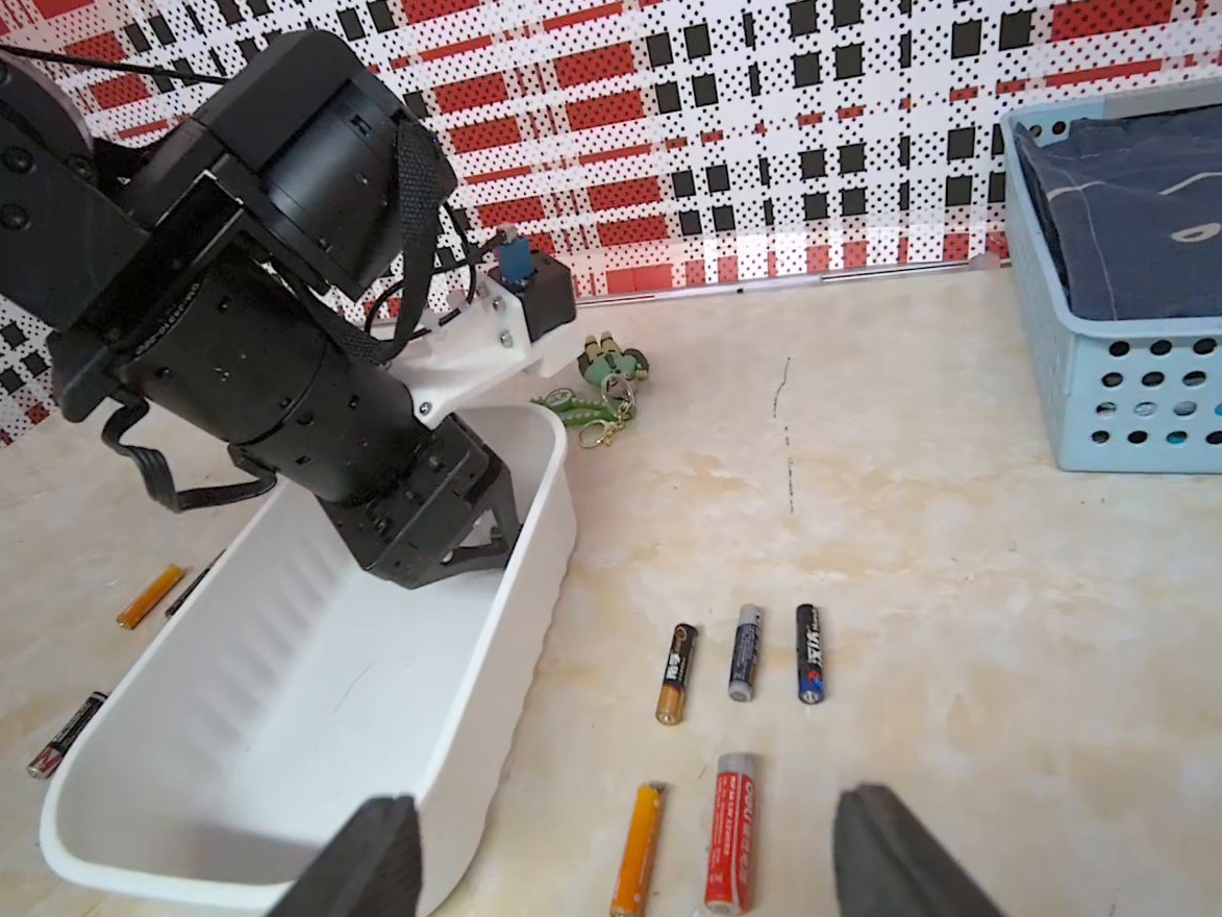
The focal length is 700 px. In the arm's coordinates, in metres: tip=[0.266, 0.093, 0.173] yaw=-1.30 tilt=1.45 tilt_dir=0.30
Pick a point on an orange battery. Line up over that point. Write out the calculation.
Orange battery: at (636, 871)
Where the gripper would land: below the picture
Gap right in the picture ≈ -0.031 m
Gap up in the picture ≈ 0.078 m
Picture right, in the arm's axes = (cos(yaw), sin(yaw)) = (cos(-1.30), sin(-1.30)) = (0.267, -0.964)
Picture up, in the arm's axes = (-sin(yaw), cos(yaw)) = (0.964, 0.267)
Move = gap right × picture right + gap up × picture up = -0.031 × (0.267, -0.964) + 0.078 × (0.964, 0.267) = (0.067, 0.051) m
Target = tip + move = (0.266, 0.093) + (0.067, 0.051) = (0.333, 0.144) m
Distance to move = √(0.067² + 0.051²) = 0.084 m
Lined up before the move (within 0.02 m)? 0.084 ≥ 0.02, so no
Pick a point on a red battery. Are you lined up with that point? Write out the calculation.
Red battery: at (732, 828)
Where the gripper would land: below the picture
Gap right in the picture ≈ 0.005 m
Gap up in the picture ≈ 0.087 m
Picture right, in the arm's axes = (cos(yaw), sin(yaw)) = (cos(-1.30), sin(-1.30)) = (0.267, -0.964)
Picture up, in the arm's axes = (-sin(yaw), cos(yaw)) = (0.964, 0.267)
Move = gap right × picture right + gap up × picture up = 0.005 × (0.267, -0.964) + 0.087 × (0.964, 0.267) = (0.085, 0.018) m
Target = tip + move = (0.266, 0.093) + (0.085, 0.018) = (0.351, 0.111) m
Distance to move = √(0.085² + 0.018²) = 0.087 m
Lined up (within 0.02 m)? 0.087 ≥ 0.02, so no
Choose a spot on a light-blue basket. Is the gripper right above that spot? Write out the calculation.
Light-blue basket: at (1149, 402)
Where the gripper would land: below the picture
Gap right in the picture ≈ 0.213 m
Gap up in the picture ≈ 0.221 m
Picture right, in the arm's axes = (cos(yaw), sin(yaw)) = (cos(-1.30), sin(-1.30)) = (0.267, -0.964)
Picture up, in the arm's axes = (-sin(yaw), cos(yaw)) = (0.964, 0.267)
Move = gap right × picture right + gap up × picture up = 0.213 × (0.267, -0.964) + 0.221 × (0.964, 0.267) = (0.270, -0.146) m
Target = tip + move = (0.266, 0.093) + (0.270, -0.146) = (0.536, -0.053) m
Distance to move = √(0.270² + (-0.146)²) = 0.307 m
Lined up (within 0.02 m)? 0.307 ≥ 0.02, so no
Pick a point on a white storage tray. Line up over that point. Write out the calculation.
White storage tray: at (323, 689)
Where the gripper would land: below the picture
Gap right in the picture ≈ -0.190 m
Gap up in the picture ≈ 0.178 m
Picture right, in the arm's axes = (cos(yaw), sin(yaw)) = (cos(-1.30), sin(-1.30)) = (0.267, -0.964)
Picture up, in the arm's axes = (-sin(yaw), cos(yaw)) = (0.964, 0.267)
Move = gap right × picture right + gap up × picture up = -0.190 × (0.267, -0.964) + 0.178 × (0.964, 0.267) = (0.121, 0.231) m
Target = tip + move = (0.266, 0.093) + (0.121, 0.231) = (0.387, 0.324) m
Distance to move = √(0.121² + 0.231²) = 0.261 m
Lined up before the move (within 0.02 m)? 0.261 ≥ 0.02, so no
